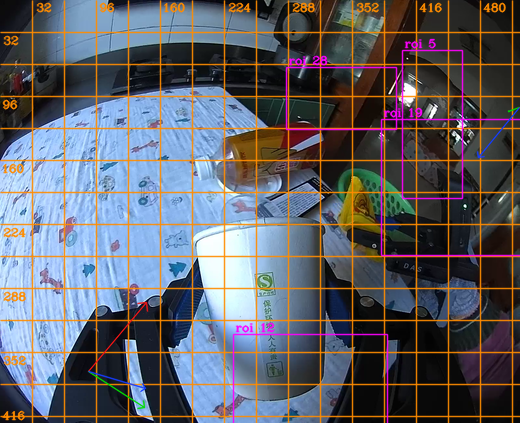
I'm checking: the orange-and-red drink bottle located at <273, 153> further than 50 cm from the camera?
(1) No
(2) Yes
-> 1
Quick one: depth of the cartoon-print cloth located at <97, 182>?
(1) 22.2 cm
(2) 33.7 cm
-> 1
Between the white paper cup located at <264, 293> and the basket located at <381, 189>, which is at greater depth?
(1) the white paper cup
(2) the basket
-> 2
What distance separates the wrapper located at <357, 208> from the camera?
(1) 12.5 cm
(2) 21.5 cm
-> 2
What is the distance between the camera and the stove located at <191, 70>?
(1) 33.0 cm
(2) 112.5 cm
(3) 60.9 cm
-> 3
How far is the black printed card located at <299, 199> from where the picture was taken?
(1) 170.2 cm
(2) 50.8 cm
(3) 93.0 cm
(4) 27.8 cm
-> 4
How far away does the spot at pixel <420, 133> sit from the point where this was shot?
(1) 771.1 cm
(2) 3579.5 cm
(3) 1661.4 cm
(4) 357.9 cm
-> 4
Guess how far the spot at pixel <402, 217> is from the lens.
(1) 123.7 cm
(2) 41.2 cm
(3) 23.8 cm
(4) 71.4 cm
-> 3
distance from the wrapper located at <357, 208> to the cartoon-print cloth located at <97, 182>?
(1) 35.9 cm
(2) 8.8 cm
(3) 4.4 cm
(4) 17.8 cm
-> 1
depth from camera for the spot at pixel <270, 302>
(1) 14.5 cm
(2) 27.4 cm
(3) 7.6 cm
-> 3
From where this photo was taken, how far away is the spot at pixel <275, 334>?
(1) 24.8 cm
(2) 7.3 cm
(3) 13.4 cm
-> 2
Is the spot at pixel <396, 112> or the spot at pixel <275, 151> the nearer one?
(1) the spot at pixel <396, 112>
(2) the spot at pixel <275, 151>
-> 2
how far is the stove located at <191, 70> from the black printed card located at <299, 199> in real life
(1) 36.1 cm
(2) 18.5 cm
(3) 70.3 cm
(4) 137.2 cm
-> 3
